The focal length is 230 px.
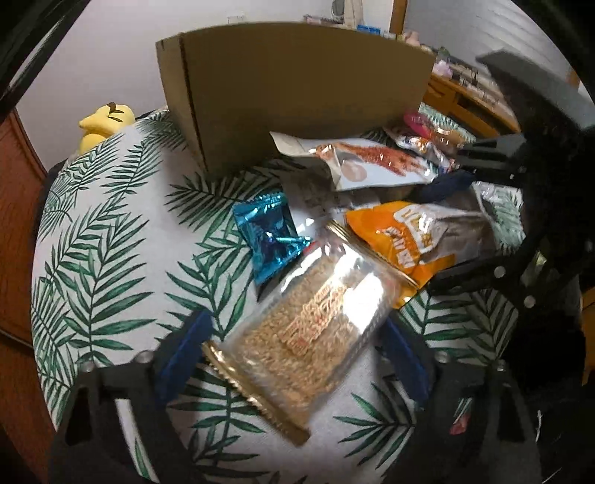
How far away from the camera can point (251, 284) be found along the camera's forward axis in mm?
132

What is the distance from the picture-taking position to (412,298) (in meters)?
0.130

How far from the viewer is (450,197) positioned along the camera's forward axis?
165mm

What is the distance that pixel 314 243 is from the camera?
13.2cm

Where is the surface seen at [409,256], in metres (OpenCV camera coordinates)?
(0.071, 0.005, 0.129)

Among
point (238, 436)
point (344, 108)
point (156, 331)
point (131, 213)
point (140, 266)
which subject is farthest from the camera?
point (344, 108)

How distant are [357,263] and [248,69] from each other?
0.141 m

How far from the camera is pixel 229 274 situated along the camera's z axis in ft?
0.441

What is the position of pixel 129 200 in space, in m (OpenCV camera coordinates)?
(-0.151, -0.043, 0.166)

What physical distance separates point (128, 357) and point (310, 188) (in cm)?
16.5

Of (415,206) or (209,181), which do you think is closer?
(415,206)

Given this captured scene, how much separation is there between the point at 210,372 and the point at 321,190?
0.133m

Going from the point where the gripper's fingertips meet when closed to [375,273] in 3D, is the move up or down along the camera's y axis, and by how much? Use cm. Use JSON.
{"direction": "up", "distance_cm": 2.1}

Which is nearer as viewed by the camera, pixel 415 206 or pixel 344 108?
pixel 415 206

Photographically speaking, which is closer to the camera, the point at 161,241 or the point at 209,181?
the point at 161,241

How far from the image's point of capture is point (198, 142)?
0.466ft

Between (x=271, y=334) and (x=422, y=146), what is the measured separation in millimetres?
251

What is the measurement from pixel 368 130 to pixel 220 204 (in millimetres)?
198

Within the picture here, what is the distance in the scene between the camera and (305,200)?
0.150 meters

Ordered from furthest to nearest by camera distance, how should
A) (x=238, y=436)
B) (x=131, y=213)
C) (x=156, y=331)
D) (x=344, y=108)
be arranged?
(x=344, y=108) > (x=131, y=213) > (x=156, y=331) > (x=238, y=436)

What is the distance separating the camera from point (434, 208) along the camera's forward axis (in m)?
0.147

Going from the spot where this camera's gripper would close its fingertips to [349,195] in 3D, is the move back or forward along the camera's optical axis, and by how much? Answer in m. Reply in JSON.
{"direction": "forward", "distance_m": 0.020}

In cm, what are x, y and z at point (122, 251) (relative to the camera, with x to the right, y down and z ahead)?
(-13.1, 0.3, 13.7)

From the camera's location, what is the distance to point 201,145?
0.146m

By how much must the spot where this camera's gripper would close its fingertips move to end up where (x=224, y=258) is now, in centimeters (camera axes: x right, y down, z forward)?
(-4.5, -2.8, 1.0)

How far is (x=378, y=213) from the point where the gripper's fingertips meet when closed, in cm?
7.9

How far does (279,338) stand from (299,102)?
0.565ft
